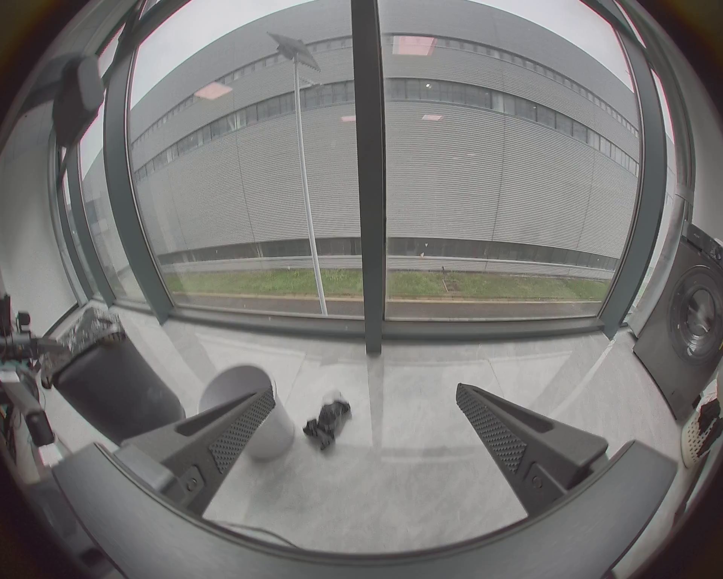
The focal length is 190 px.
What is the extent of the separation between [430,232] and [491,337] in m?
0.575

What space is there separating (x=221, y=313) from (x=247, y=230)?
23.09 inches

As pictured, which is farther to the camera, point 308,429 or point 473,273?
point 473,273

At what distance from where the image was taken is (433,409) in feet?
1.868

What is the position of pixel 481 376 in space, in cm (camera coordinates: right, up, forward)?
(47.2, -33.7, 65.1)

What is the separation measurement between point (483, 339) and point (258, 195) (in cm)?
114.5

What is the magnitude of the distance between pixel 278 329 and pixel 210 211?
2.109 feet

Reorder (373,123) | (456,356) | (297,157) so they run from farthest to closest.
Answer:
(456,356), (297,157), (373,123)

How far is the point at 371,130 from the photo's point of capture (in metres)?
0.402

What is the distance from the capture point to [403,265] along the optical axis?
0.744 m

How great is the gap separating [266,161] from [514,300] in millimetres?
1202

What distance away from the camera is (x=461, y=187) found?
565mm

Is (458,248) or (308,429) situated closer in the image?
(308,429)

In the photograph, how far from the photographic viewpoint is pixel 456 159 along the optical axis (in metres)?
0.517

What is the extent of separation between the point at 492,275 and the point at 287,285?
0.916m

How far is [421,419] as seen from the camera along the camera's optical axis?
1.788ft

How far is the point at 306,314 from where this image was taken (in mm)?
946

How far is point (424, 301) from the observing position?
0.819m

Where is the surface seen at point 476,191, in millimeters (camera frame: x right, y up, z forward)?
(399, 342, 565)

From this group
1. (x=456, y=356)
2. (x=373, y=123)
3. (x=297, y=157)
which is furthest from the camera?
(x=456, y=356)

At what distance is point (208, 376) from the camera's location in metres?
0.682

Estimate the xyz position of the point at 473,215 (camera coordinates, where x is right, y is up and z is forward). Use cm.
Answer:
(40.5, 27.2, 61.2)
